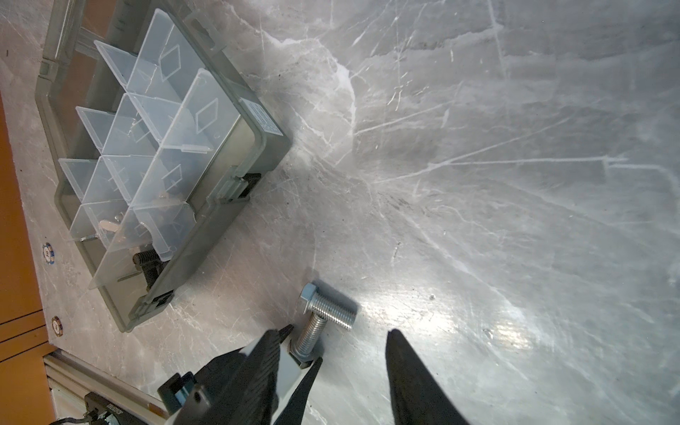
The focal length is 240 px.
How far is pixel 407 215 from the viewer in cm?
17.9

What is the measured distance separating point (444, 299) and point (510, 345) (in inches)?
1.86

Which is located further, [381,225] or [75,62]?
[75,62]

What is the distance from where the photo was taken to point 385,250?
0.19 metres

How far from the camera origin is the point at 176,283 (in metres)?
0.27

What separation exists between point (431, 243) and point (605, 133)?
110 millimetres

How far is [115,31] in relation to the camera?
22.5 cm

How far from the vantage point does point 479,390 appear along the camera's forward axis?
17.3 cm

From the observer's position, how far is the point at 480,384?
0.17 metres

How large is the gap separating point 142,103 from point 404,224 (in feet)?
0.80

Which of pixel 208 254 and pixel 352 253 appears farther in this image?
pixel 208 254

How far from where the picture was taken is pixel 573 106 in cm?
13.5

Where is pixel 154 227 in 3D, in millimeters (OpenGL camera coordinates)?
(-170, -19, -227)

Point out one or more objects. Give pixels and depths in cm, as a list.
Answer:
- lengthwise screw [309,338]: 21.2 cm
- smoky-grey box [272,147]: 18.5 cm

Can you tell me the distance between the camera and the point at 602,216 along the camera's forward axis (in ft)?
0.44

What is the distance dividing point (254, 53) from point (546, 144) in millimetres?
233

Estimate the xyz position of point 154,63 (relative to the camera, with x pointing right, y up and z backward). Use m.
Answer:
(-0.154, 0.115, -0.206)

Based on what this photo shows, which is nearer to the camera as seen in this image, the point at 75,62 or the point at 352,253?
the point at 352,253
